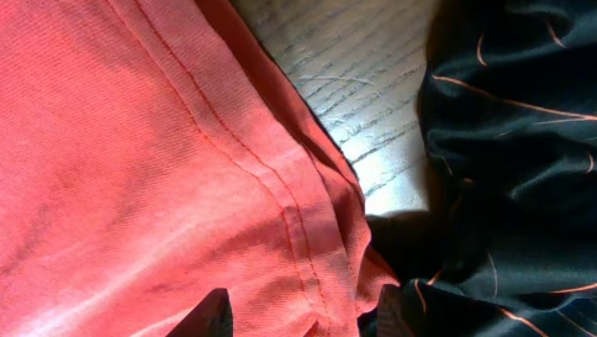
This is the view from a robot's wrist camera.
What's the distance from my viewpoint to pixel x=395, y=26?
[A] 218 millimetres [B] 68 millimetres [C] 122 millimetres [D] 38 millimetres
C
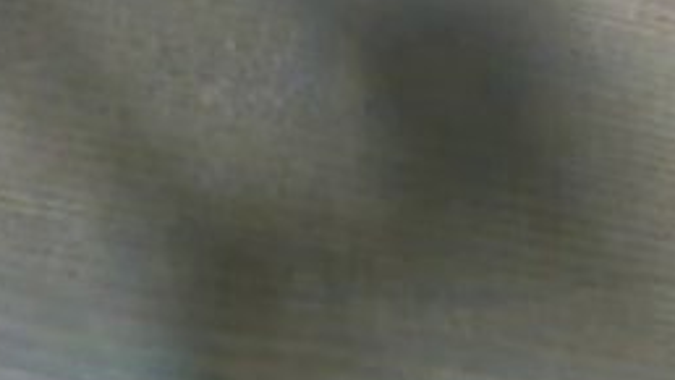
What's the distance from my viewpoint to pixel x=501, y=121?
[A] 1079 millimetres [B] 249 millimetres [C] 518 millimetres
B
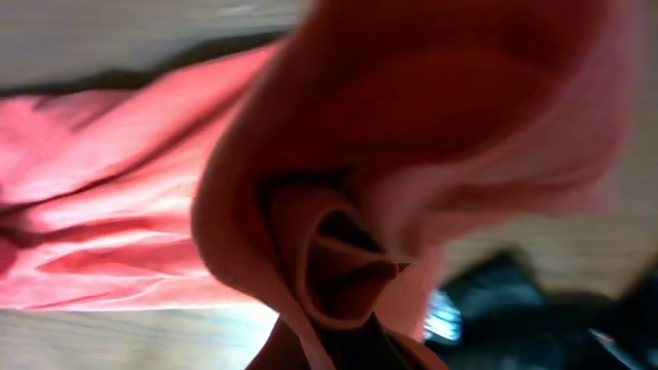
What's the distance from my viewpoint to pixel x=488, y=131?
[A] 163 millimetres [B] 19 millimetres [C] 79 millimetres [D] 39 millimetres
A
